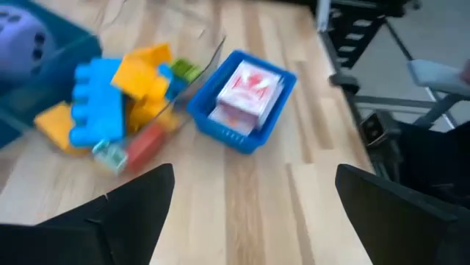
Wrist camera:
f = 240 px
After a quarter turn to the right, which edge would the yellow brick at (54, 121) be closer to, the top or bottom?
A: top
B: bottom

A: top

Suppose two grippers wait at opposite side edges of the image. Which one, left or right, has the longer reach to the yellow brick at (54, 121)?
A: left
B: right

B: right

Of two statements, 'the long blue brick at (98, 102) is left of the centre' and 'the long blue brick at (98, 102) is right of the centre', which is false, the first or the second?
A: the first
B: the second

B: the second

